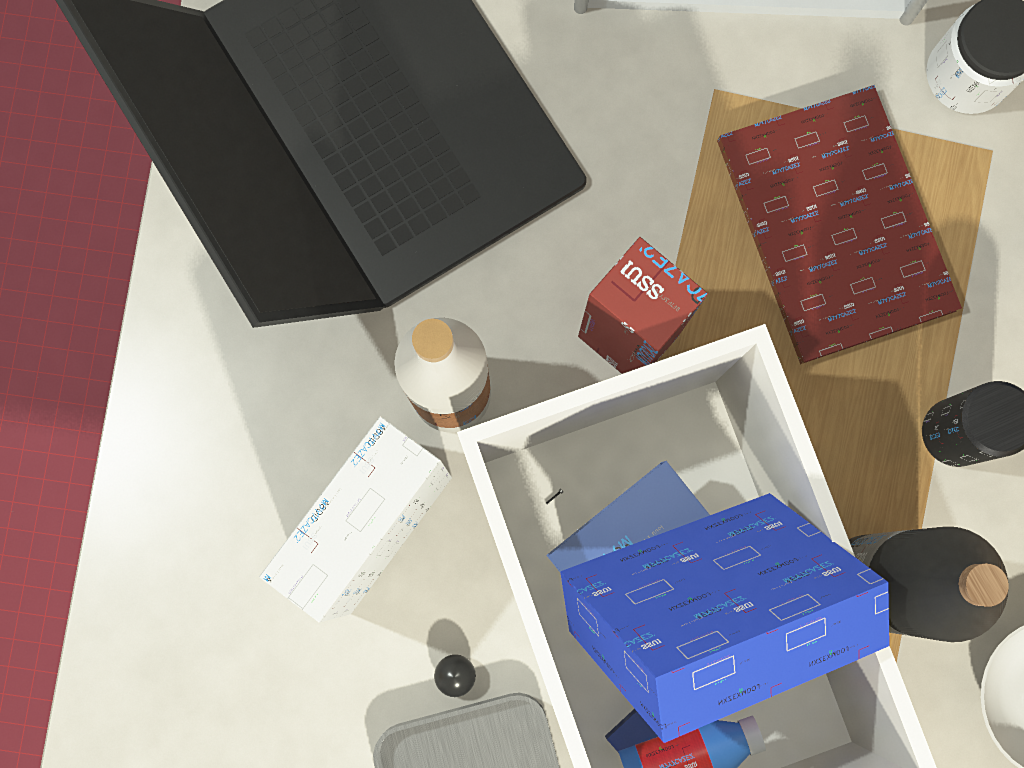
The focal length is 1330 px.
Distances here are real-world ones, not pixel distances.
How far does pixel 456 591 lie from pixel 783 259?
44.4 centimetres

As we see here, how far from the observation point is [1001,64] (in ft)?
3.977

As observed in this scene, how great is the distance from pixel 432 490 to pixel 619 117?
42.3 centimetres

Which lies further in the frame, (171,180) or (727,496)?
(727,496)

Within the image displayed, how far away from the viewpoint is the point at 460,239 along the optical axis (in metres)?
1.281

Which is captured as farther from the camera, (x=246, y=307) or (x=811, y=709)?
(x=811, y=709)

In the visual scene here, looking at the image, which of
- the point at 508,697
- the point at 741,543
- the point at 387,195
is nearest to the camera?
the point at 741,543

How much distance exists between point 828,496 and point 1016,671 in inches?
13.52

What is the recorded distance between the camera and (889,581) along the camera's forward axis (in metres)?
1.027

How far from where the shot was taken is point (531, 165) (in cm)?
129.1

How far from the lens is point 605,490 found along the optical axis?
1.255 m

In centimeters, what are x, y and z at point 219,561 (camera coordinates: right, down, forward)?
(-27.6, 16.7, 125.0)

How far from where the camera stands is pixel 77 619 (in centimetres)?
124.3

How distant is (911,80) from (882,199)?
13.4 cm

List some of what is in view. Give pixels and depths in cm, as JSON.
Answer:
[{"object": "bottle", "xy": [699, 747], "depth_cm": 108.0}, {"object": "book", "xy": [838, 224], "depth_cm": 127.6}]

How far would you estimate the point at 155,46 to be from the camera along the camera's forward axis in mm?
1195

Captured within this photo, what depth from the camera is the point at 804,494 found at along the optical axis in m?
1.071

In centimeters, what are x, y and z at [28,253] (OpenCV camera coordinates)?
(-80.3, -21.7, 220.1)
